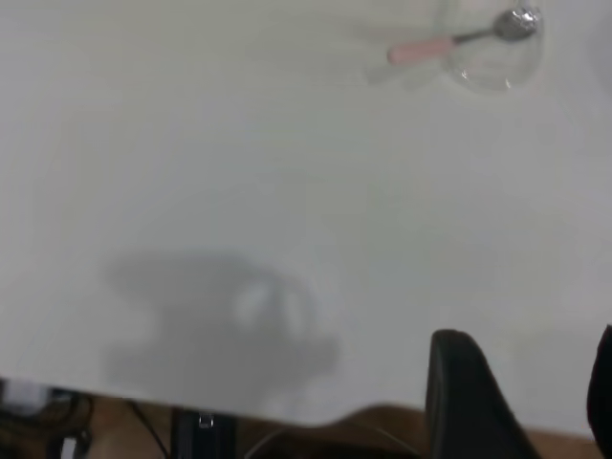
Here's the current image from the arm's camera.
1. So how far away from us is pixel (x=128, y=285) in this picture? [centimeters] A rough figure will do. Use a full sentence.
The distance between the lens and pixel (x=128, y=285) is 42 cm.
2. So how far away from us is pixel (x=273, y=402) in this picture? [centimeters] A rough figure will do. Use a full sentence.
The distance between the lens and pixel (x=273, y=402) is 42 cm.
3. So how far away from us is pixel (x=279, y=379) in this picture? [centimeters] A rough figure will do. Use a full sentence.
The distance between the lens and pixel (x=279, y=379) is 43 cm.
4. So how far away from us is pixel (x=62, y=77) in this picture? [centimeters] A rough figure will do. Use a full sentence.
The distance between the lens and pixel (x=62, y=77) is 42 cm.
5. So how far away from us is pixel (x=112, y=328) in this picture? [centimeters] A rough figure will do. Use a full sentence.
The distance between the lens and pixel (x=112, y=328) is 41 cm.
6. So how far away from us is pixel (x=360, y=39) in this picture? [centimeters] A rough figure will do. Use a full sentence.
The distance between the lens and pixel (x=360, y=39) is 45 cm.
